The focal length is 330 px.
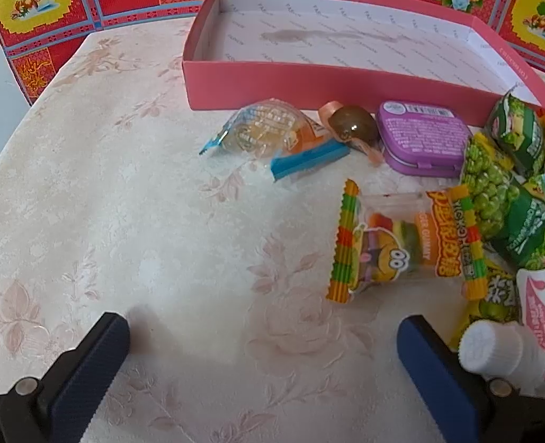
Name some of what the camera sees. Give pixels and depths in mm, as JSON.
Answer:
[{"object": "tabletop", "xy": [74, 202], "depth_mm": 139}, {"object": "purple tin", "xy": [426, 136], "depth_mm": 150}, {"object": "pink box", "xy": [328, 86], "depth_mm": 166}, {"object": "gummy bag", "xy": [402, 239], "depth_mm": 110}]

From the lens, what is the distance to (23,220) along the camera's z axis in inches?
5.14

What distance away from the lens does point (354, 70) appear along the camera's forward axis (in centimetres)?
15.5

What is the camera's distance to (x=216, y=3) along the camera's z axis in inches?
9.85

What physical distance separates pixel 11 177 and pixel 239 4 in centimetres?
25.0

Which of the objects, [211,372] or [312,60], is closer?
[211,372]

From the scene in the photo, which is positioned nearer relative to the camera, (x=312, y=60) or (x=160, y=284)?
(x=160, y=284)

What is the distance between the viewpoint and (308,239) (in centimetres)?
13.3

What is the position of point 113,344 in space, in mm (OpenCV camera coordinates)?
(-52, 41, 92)

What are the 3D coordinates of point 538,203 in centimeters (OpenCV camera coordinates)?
(11.4, -0.8, 10.4)

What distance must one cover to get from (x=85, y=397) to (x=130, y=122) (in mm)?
153

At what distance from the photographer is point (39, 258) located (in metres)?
0.121

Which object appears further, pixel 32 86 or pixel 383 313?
pixel 32 86

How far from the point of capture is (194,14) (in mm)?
274

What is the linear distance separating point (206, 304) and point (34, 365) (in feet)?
0.259

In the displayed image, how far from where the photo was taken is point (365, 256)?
0.111m

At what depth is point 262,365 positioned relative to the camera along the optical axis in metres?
0.105

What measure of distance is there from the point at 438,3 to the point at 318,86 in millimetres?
234
